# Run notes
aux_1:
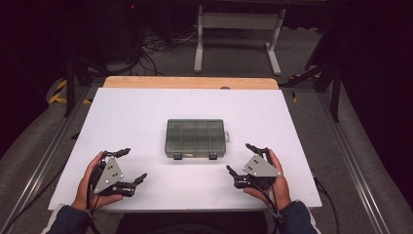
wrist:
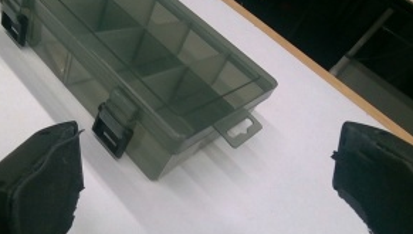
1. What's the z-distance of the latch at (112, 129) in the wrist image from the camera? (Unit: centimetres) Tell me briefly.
It's about 17.7 cm away.
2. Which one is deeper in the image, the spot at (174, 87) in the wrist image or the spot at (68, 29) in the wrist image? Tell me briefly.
It's the spot at (174, 87) in the wrist image.
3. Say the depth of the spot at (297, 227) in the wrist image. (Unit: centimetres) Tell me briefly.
It's 22.3 cm away.
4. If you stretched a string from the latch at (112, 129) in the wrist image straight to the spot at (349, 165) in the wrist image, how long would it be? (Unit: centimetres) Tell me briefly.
My estimate is 12.8 cm.
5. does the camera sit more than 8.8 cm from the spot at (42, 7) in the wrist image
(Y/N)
Y
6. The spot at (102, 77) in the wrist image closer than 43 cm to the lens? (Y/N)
Y
